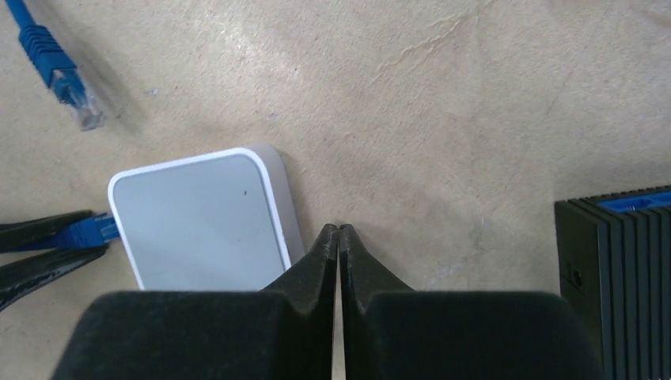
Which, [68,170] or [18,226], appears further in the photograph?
[68,170]

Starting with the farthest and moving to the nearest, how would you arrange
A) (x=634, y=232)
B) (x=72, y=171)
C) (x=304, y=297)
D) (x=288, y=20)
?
(x=72, y=171)
(x=288, y=20)
(x=634, y=232)
(x=304, y=297)

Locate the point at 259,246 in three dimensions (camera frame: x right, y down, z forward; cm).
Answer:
(-3.2, 2.0, 13.6)

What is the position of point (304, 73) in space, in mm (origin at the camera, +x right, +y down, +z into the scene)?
(-15, -49, 140)

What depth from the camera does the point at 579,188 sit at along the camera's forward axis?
13.7cm

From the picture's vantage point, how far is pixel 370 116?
0.141 metres

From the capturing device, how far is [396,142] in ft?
0.465

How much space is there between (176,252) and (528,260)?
149mm

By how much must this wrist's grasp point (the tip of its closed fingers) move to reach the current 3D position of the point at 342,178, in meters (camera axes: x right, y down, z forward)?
(0.002, -0.033, 0.000)

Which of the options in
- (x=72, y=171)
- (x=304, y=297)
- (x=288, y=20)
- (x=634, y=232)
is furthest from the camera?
(x=72, y=171)

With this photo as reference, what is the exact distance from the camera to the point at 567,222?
13.2 centimetres

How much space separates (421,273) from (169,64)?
14.3 cm

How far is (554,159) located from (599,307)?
2.23 inches

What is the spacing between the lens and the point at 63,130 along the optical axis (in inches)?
6.28

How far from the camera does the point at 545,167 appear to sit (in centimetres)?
13.7

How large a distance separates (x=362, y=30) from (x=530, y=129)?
76mm

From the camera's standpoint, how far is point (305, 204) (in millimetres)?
153

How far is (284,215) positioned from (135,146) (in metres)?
0.081

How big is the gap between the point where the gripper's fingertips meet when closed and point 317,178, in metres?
0.034

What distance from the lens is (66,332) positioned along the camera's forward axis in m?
0.189

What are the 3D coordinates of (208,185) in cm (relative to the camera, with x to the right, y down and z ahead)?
(-5.1, -0.4, 13.1)

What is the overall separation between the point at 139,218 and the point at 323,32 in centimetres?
10.5

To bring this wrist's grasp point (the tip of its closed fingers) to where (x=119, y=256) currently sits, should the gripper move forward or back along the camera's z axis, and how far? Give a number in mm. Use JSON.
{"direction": "forward", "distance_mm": 24}

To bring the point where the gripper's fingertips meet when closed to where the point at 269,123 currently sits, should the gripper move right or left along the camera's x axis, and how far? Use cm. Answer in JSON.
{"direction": "left", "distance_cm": 2.9}

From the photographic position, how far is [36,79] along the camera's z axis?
0.155 m

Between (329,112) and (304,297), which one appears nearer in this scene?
(304,297)
